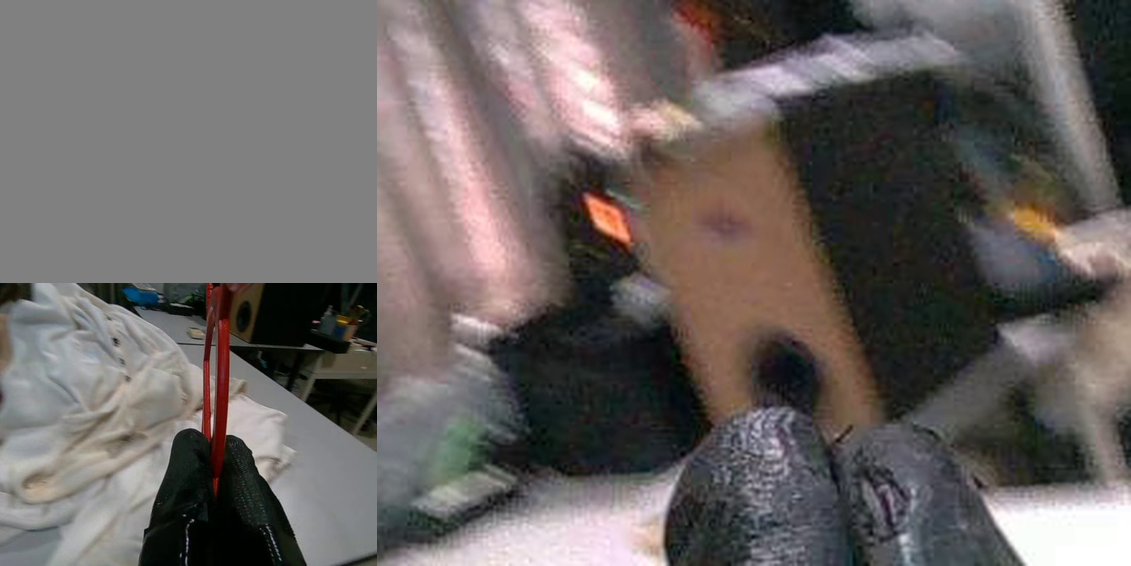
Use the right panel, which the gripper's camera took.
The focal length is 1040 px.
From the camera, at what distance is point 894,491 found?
0.076 m

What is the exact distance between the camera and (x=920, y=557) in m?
0.069

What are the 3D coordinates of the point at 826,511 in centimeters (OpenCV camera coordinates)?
(0.5, 1.7, 7.5)

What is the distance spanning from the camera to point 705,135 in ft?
3.196

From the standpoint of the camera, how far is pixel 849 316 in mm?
926

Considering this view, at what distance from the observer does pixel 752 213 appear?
0.963 m

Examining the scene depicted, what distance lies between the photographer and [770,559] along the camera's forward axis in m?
0.067

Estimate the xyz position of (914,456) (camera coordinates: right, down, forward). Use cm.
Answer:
(1.3, 1.4, 8.0)

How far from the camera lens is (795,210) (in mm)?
932

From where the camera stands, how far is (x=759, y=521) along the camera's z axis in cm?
7.1

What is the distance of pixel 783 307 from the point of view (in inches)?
38.06
